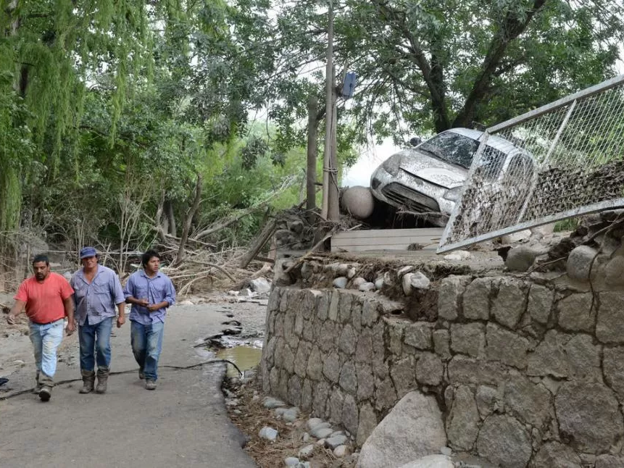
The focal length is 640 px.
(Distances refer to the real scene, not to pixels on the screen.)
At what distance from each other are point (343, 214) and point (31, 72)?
8343 mm

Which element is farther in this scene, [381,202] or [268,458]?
[381,202]

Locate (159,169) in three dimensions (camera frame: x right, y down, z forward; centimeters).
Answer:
(-465, -197, 1951)

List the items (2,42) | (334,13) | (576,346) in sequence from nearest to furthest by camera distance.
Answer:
1. (576,346)
2. (2,42)
3. (334,13)

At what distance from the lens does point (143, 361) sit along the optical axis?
27.1 feet

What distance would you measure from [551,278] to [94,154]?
18.9 meters

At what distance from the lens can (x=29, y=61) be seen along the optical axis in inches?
558

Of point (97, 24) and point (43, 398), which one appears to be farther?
point (97, 24)

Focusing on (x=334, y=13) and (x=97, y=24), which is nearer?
(x=97, y=24)

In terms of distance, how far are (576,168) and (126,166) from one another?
1822 cm

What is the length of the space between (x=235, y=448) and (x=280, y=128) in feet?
41.5

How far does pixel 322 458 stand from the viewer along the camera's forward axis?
18.5 ft

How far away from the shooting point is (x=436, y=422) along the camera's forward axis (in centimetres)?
476

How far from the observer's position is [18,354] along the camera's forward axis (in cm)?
1041

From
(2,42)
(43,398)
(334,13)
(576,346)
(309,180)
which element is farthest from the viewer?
(334,13)

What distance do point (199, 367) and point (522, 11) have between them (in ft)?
29.8

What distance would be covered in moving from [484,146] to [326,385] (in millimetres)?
2918

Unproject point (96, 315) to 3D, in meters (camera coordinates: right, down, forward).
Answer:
(-2.53, 0.96, 7.52)

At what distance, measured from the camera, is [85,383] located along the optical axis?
770 cm

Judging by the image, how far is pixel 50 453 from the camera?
5.55 meters

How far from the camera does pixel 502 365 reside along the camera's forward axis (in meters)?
4.28

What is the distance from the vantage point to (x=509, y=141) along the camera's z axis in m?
5.37

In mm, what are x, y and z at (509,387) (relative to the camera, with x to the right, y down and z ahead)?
(1292, 1001, 4206)
